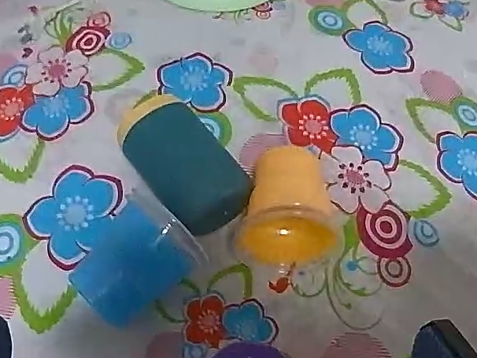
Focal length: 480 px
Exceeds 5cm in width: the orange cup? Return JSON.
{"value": true}
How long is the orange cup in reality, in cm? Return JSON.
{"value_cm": 9.3}
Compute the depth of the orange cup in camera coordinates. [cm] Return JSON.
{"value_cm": 34.4}
